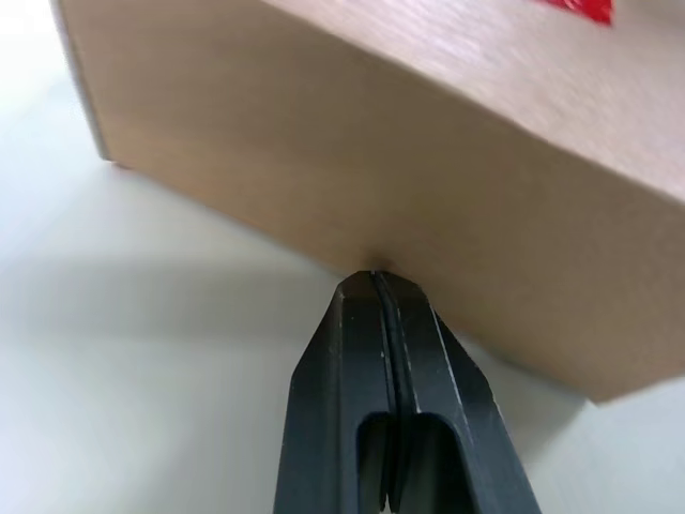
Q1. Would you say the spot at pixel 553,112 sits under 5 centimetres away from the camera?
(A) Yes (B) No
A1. B

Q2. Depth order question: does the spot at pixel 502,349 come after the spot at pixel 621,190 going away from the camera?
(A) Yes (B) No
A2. A

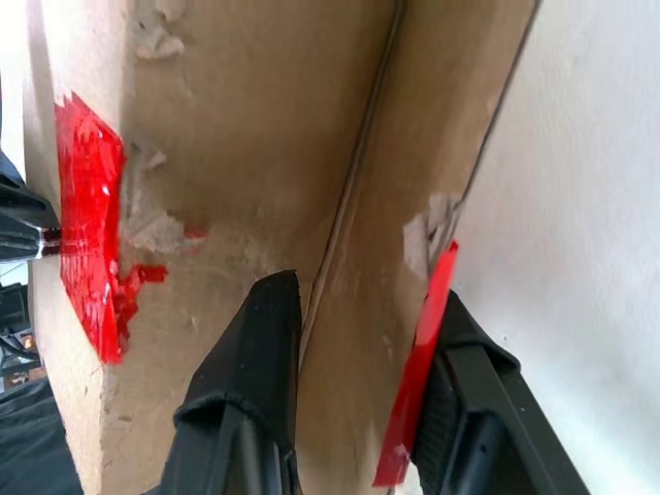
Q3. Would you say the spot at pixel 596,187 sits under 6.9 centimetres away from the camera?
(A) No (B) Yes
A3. A

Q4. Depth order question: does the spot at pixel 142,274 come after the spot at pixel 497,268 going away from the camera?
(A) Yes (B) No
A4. B

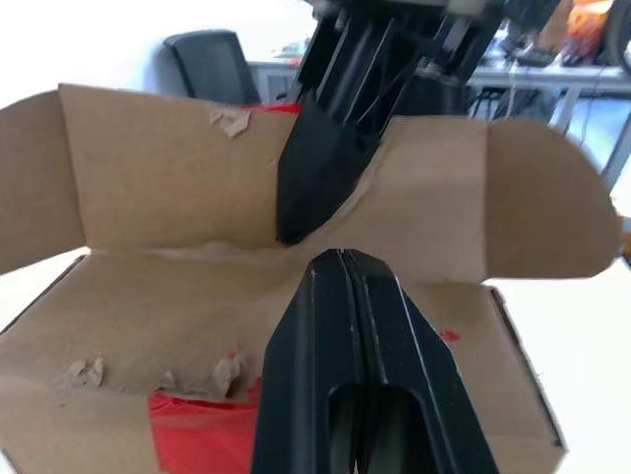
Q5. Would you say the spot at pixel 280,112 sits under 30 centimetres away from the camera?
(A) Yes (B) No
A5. A

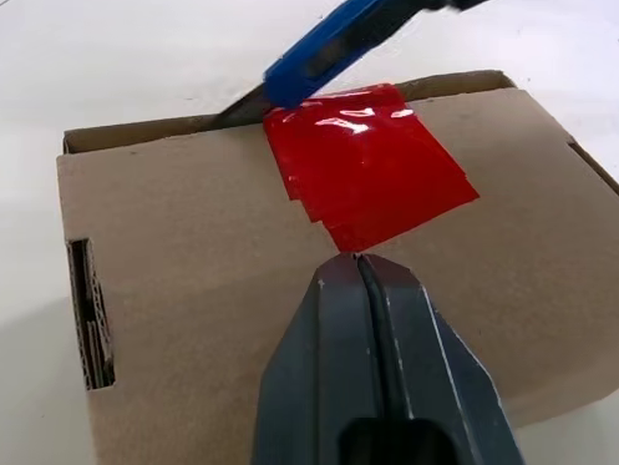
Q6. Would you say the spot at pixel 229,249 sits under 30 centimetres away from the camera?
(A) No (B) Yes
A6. B

